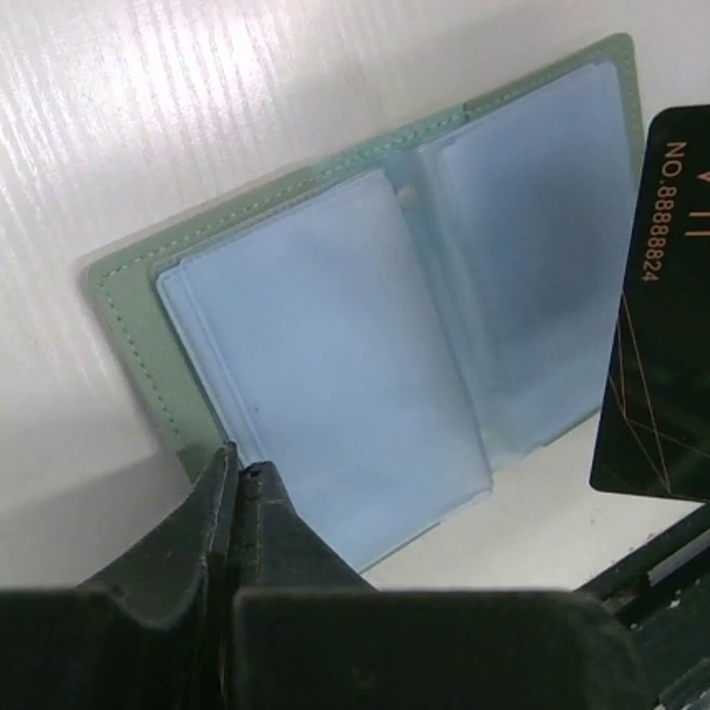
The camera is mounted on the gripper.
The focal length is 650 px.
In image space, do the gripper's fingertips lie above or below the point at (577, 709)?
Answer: Above
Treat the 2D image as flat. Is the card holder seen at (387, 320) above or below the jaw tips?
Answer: Above
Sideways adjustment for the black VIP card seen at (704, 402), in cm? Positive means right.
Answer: +9.1
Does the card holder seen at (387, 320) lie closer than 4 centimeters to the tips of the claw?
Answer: No
